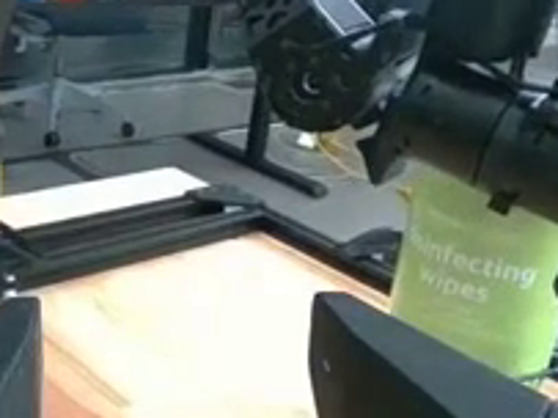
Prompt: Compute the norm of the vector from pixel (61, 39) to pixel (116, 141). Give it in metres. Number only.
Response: 0.66

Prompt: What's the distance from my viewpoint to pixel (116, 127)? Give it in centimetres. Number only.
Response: 381

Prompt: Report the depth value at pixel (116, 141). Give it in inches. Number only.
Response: 144

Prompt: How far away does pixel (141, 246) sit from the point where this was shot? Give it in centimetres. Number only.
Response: 82

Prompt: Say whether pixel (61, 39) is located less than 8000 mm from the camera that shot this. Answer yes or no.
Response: yes

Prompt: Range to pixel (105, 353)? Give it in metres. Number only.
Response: 0.66

